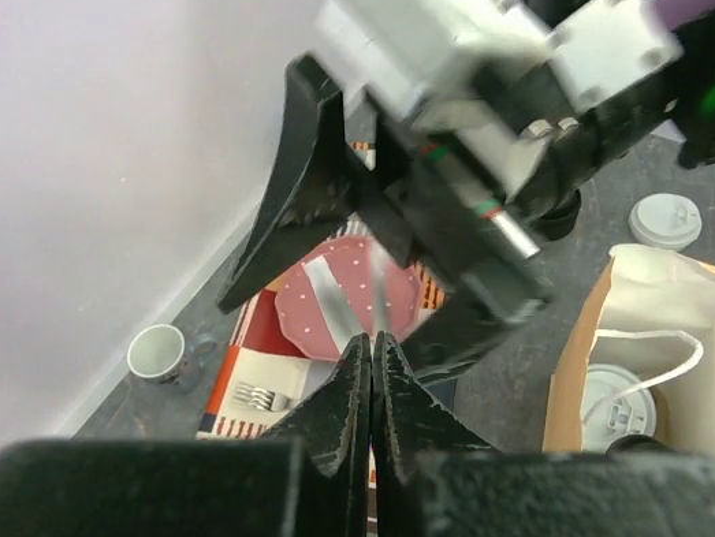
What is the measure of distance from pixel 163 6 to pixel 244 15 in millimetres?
125

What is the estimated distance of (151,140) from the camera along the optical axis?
65.8 centimetres

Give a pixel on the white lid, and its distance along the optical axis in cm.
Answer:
(613, 399), 48.0 cm

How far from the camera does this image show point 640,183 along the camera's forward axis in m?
0.777

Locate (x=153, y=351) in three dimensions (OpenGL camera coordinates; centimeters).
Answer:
(-24.9, -10.2, -66.2)

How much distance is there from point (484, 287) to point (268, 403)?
0.556 m

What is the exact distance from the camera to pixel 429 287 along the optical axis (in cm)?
73.1

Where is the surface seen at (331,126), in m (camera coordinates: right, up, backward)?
(-0.009, 0.050, -0.189)

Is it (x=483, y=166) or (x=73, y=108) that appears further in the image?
(x=73, y=108)

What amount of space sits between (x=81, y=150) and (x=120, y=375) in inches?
12.02

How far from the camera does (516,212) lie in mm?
173

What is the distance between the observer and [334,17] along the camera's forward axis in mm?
140

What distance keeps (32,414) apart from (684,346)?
0.740m

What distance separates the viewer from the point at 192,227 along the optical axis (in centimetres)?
77.7

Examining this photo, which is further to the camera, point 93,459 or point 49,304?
point 49,304

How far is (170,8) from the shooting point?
0.611 meters

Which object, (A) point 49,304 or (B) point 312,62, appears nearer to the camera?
(B) point 312,62

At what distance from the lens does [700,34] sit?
19.3cm
